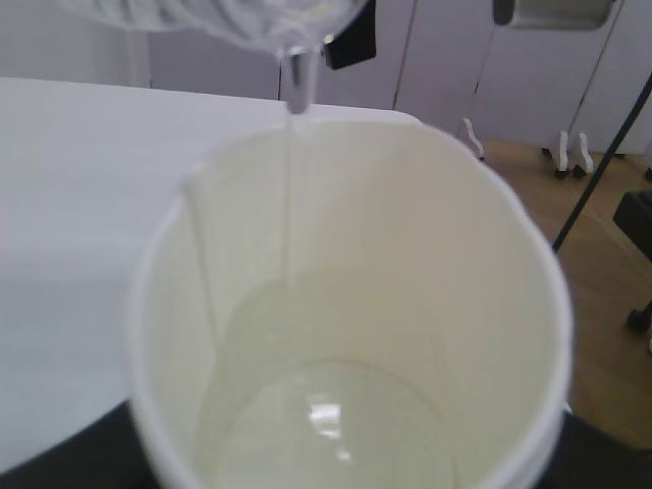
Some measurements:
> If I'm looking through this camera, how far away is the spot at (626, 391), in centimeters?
118.8 centimeters
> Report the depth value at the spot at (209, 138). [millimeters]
423 millimeters
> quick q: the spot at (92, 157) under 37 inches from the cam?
Yes
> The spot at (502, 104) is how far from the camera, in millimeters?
1919 millimeters
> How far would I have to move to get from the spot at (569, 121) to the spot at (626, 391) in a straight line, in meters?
1.198 meters
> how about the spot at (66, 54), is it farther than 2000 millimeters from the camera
No
